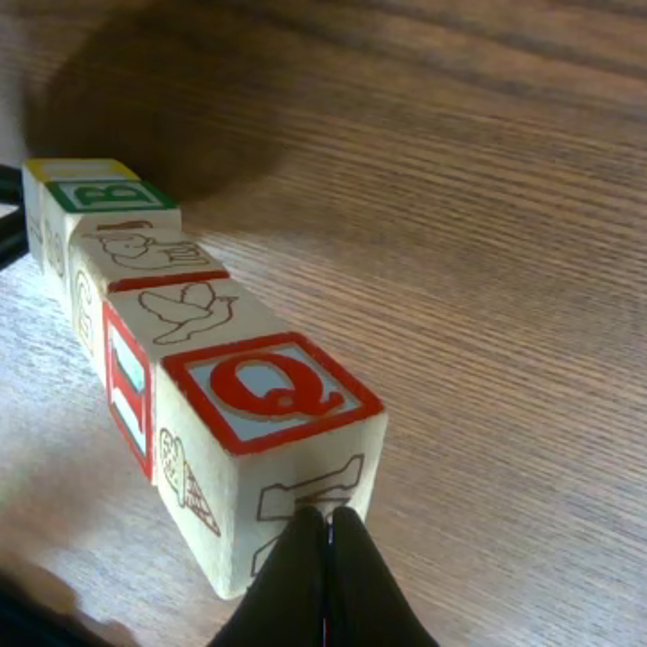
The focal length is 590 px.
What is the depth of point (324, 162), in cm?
16.8
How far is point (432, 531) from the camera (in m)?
0.20
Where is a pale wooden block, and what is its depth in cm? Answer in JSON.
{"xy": [123, 259], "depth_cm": 13.5}
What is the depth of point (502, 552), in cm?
19.2
